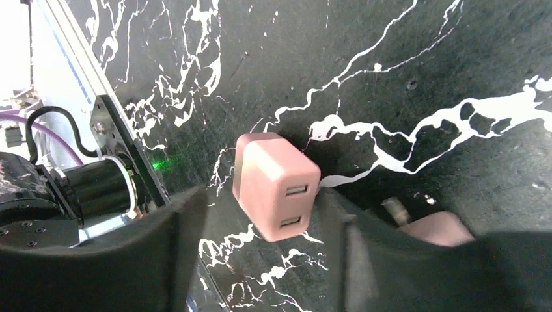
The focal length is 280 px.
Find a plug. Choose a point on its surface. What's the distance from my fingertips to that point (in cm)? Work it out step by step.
Where the fingertips would meet: pixel (261, 192), depth ~ 14.9 cm
Plug: pixel (276, 175), depth ~ 12.1 cm
Forward = object depth - fingertip depth = 12.1 - 14.9 = -2.8 cm
Right of the fingertips ~ 0.8 cm
Down from the fingertips ~ -1.1 cm
Distance = sqrt(forward**2 + right**2 + down**2) = sqrt((-2.8)**2 + 0.8**2 + (-1.1)**2) = 3.1 cm
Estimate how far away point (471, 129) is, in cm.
10.4
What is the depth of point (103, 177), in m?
0.273
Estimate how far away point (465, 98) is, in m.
0.103
